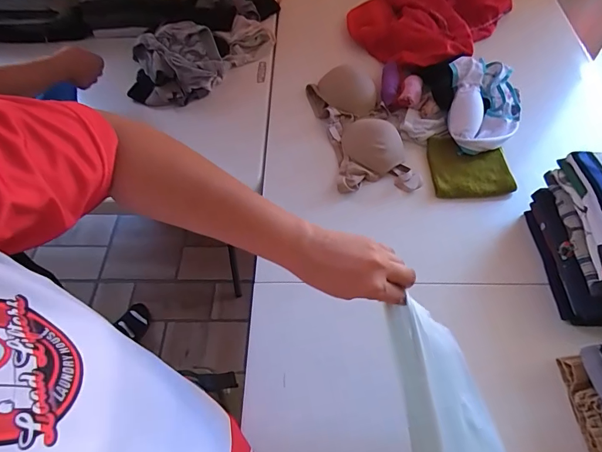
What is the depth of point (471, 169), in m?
0.732
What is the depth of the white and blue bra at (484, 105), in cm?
77.4
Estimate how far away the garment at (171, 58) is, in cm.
85.9
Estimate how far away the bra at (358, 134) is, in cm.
78.8
